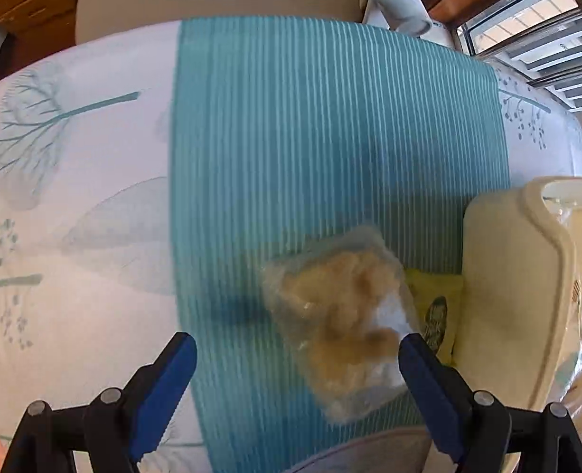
Please tell me the depth of the surface at [113, 329] as seen from the camera. [inches] The photo places the surface at [113, 329] at a depth of 5.3 inches.
Distance between the surface at [195, 215] and the surface at [114, 65] please
[inches] The direct distance between the surface at [195, 215] and the surface at [114, 65] works out to 4.2 inches.
depth of the surface at [195, 215]
[inches] The depth of the surface at [195, 215] is 5.5 inches.
Determine whether the surface at [159, 240] is positioned at a distance of less than 2.6 inches from the camera. nope
what is distance of the surface at [155, 146] to the camera
[inches] Relative to the camera, the surface at [155, 146] sits at a depth of 5.2 inches.
